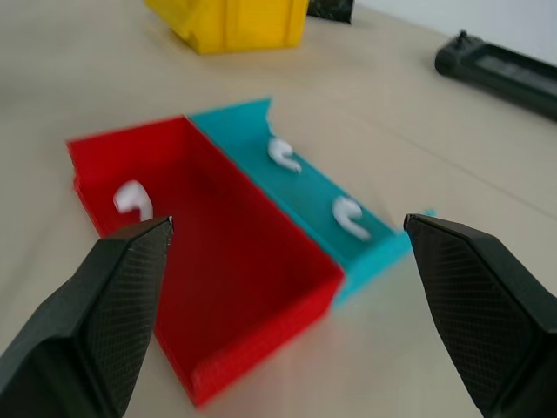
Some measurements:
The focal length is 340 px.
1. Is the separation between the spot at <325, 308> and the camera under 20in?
yep
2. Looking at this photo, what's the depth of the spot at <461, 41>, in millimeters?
It's about 506mm away.
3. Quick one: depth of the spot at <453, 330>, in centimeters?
It's about 7.8cm away.
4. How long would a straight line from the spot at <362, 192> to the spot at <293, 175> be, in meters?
~0.058m
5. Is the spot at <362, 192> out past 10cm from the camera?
yep
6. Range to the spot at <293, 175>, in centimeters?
It's about 27.9cm away.
